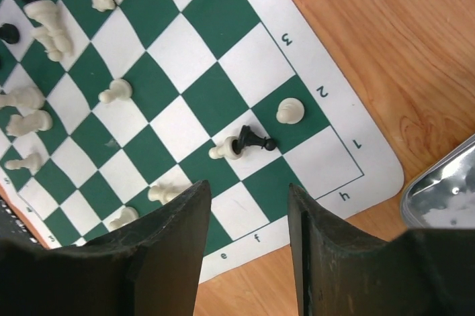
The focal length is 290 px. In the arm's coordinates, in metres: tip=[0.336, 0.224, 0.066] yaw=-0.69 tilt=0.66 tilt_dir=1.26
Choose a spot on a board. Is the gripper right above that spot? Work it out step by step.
Board: at (215, 54)
Spot straight below the gripper: (271, 161)
Error right in the image ≈ -0.036 m
Error up in the image ≈ 0.069 m
Image right, in the arm's axes = (cos(yaw), sin(yaw)) = (cos(-0.69), sin(-0.69)) = (0.771, -0.637)
Image up, in the arm's axes = (-sin(yaw), cos(yaw)) = (0.637, 0.771)
Move = error right · image right + error up · image up = -0.036 · (0.771, -0.637) + 0.069 · (0.637, 0.771) = (0.016, 0.076) m
New position = tip + move = (0.336, 0.224) + (0.016, 0.076) = (0.352, 0.300) m
Distance to move = √(0.016² + 0.076²) = 0.078 m
Lined up (within 0.02 m)? 0.078 ≥ 0.02, so no
